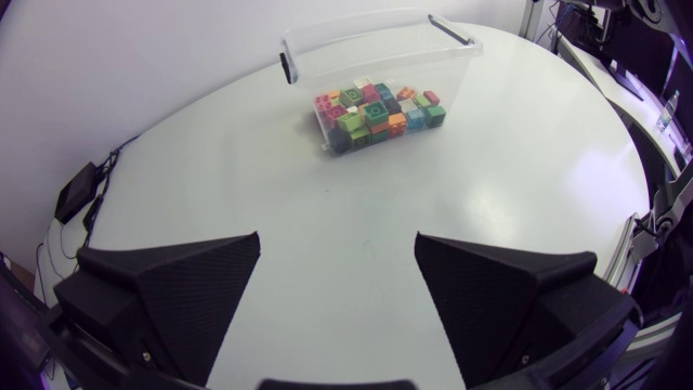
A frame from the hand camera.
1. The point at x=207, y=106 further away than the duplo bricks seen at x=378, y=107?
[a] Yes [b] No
a
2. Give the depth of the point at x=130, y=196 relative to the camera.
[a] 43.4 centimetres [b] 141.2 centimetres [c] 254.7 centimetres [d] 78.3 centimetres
a
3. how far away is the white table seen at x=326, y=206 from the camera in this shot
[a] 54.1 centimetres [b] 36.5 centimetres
b
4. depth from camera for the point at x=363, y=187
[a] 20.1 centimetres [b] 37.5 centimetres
b
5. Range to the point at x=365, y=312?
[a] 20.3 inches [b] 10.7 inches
b
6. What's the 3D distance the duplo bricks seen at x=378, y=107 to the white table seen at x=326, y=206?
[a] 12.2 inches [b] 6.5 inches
b
